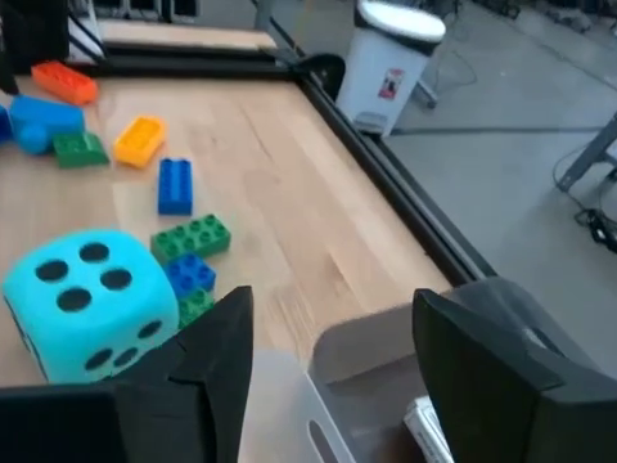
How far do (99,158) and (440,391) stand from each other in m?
0.420

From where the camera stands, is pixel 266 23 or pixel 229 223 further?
pixel 266 23

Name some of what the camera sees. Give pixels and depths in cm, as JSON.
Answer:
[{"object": "cyan die", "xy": [90, 302], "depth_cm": 22.8}]

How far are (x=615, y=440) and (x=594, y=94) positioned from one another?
4848 millimetres

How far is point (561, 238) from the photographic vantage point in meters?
2.115

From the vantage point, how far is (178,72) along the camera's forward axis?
0.574 m

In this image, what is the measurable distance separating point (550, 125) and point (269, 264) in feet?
11.189

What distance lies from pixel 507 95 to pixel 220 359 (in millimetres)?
3798

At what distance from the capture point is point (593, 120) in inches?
134.48

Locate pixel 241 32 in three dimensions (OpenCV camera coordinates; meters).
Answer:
(-0.120, -0.351, 0.730)

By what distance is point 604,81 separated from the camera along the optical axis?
4291 mm

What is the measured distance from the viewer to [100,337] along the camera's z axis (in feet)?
0.730

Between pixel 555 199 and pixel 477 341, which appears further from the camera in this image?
pixel 555 199

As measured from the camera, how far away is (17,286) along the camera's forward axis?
0.736 feet

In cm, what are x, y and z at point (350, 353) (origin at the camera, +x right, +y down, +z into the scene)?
(2.9, 8.6, 29.5)

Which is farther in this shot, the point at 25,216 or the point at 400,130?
the point at 400,130

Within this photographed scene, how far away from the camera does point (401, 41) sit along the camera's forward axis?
1.909 metres

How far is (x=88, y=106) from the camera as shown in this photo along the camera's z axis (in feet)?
1.591
